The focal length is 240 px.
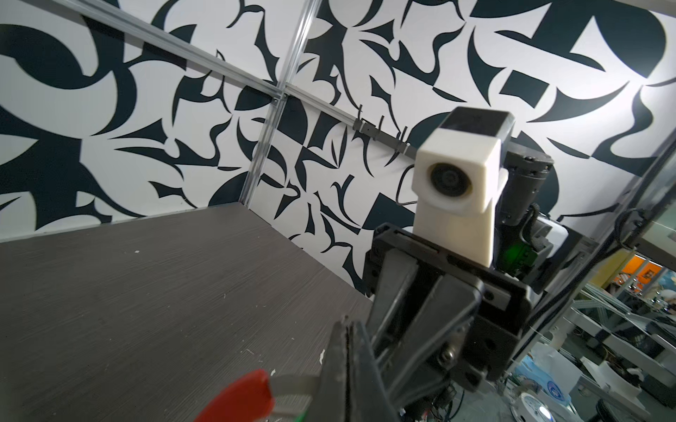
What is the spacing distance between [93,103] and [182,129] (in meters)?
0.180

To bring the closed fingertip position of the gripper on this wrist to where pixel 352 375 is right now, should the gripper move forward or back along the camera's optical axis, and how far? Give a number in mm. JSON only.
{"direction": "back", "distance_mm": 28}

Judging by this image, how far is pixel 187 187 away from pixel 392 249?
77.8 centimetres

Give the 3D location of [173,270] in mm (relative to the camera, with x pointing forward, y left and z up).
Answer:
(521, 383, -142)

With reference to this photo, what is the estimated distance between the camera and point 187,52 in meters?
0.535

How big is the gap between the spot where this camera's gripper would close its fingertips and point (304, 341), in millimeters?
494

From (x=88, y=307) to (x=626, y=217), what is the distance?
992 millimetres

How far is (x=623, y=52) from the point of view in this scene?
54.8 centimetres

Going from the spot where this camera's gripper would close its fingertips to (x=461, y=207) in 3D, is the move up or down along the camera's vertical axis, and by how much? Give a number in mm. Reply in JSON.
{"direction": "up", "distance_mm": 48}

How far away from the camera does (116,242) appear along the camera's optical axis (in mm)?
519

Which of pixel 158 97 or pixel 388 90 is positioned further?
pixel 388 90

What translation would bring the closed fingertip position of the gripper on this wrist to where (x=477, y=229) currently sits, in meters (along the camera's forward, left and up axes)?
(0.038, -0.074, 0.037)

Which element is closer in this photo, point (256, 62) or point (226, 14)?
point (226, 14)

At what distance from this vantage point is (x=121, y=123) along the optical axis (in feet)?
1.688

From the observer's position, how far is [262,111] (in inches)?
33.26

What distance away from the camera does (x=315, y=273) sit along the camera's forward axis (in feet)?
2.459

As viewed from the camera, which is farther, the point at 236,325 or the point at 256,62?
the point at 256,62

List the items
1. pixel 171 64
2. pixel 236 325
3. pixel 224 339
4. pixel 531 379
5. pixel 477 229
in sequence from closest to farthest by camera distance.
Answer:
pixel 477 229, pixel 224 339, pixel 236 325, pixel 171 64, pixel 531 379

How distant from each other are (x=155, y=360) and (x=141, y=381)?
30 millimetres

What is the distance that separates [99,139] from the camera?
493 millimetres

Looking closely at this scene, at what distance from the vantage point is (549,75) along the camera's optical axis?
0.598m

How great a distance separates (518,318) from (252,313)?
0.520 meters

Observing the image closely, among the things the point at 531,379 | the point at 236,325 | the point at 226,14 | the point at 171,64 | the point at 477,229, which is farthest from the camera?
the point at 531,379

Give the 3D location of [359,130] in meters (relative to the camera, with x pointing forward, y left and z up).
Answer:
(0.757, -0.040, 0.214)

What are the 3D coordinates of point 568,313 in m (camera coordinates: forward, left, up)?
(0.612, -0.574, -0.271)

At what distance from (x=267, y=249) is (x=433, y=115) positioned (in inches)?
24.97

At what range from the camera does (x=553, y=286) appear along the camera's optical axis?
0.638 metres
